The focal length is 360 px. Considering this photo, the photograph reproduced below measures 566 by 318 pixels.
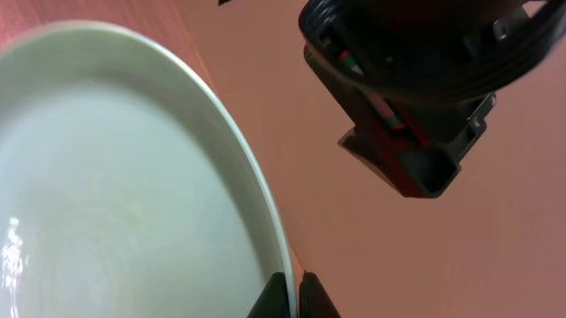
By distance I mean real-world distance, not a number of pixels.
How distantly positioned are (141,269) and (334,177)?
443 millimetres

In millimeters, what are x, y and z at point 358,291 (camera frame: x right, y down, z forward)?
(121, 211, 561)

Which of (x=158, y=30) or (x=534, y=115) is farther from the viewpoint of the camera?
(x=158, y=30)

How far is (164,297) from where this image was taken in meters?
0.13

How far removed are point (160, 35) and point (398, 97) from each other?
0.53 m

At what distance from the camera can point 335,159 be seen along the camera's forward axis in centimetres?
54.7

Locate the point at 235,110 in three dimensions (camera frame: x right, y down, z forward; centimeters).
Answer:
(-8.1, -8.2, 61.0)

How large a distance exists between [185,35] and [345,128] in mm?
318

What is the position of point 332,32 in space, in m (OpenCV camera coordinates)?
(0.015, -0.037, 0.103)

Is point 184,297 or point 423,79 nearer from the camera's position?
point 423,79

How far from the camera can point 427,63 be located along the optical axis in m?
0.10

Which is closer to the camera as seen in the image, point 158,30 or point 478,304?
point 478,304

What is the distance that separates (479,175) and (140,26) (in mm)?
519

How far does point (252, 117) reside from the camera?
0.60 meters

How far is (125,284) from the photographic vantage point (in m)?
0.13

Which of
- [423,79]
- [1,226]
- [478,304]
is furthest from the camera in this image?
[478,304]

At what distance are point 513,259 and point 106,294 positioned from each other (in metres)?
0.50

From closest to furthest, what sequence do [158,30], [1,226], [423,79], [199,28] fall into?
[423,79], [1,226], [158,30], [199,28]

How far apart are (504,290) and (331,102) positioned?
0.35 m

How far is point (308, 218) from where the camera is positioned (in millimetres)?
580

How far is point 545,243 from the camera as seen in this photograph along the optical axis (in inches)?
17.37

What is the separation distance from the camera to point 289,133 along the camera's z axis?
1.881 ft

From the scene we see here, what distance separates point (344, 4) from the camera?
9.9 cm
